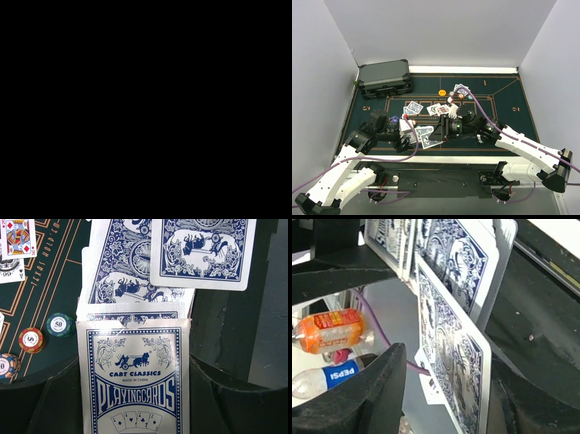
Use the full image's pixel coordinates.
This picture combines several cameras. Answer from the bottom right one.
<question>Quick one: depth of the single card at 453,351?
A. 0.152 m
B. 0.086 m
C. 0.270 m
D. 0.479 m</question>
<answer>A. 0.152 m</answer>
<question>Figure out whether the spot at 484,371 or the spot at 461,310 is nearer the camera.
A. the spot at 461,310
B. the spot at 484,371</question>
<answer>B. the spot at 484,371</answer>
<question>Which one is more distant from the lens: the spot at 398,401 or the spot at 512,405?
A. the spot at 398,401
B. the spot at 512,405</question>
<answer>A. the spot at 398,401</answer>
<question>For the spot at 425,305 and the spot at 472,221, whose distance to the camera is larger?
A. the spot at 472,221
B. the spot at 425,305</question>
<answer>B. the spot at 425,305</answer>
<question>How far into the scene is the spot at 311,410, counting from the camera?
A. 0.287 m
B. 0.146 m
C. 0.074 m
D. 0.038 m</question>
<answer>C. 0.074 m</answer>
